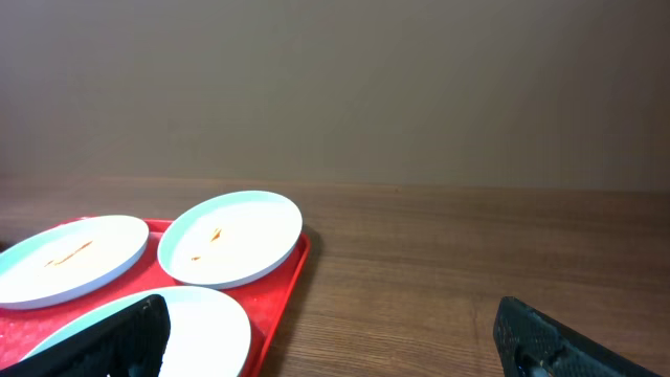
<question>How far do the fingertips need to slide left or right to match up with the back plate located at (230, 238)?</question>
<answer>Left: 13.7 centimeters</answer>
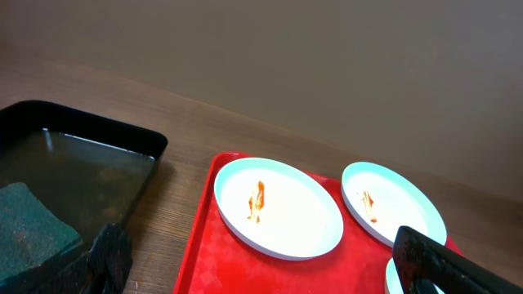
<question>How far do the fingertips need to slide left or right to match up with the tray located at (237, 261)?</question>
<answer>Left: 2.6 centimeters</answer>
